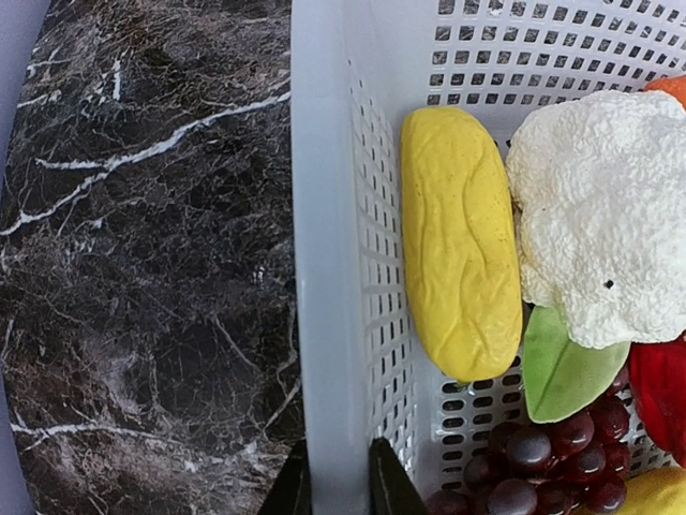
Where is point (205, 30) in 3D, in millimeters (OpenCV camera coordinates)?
(-89, -158, 210)

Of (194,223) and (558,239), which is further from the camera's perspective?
(194,223)

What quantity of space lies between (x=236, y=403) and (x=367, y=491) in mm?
131

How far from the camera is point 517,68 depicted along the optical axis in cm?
14.1

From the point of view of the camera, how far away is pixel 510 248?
125mm

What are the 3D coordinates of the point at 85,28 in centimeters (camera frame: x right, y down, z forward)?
(-21.9, -20.2, 22.7)

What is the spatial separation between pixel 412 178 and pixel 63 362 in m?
0.25

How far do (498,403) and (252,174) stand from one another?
17.8 centimetres

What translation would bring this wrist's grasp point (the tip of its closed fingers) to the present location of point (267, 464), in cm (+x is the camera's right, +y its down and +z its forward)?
(-3.9, 6.0, 8.8)

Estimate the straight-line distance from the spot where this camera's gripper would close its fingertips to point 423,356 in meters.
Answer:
0.08

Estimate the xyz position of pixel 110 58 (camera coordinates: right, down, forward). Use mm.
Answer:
(-172, -154, 218)

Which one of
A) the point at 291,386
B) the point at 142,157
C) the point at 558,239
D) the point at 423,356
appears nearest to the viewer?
the point at 558,239

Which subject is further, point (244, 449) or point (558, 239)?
point (244, 449)

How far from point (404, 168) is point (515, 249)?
5.6 cm

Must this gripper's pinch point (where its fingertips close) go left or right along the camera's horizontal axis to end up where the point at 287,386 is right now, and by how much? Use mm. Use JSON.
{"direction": "left", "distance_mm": 26}

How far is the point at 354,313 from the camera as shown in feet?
0.25

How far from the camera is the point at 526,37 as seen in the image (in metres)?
0.12

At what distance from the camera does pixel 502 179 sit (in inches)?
5.13

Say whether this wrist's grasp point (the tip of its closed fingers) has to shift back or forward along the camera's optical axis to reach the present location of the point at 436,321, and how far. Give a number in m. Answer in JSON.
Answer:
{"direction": "forward", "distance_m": 0.040}

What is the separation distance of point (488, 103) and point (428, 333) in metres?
0.12

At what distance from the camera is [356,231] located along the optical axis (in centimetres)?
7.9

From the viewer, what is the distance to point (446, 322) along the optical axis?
131mm

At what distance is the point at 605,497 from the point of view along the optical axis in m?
0.11

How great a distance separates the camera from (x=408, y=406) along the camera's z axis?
0.14m

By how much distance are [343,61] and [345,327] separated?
0.210 ft

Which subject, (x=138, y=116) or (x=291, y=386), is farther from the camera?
(x=138, y=116)

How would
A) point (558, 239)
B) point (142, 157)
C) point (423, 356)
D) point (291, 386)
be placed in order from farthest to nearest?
point (142, 157) → point (291, 386) → point (423, 356) → point (558, 239)
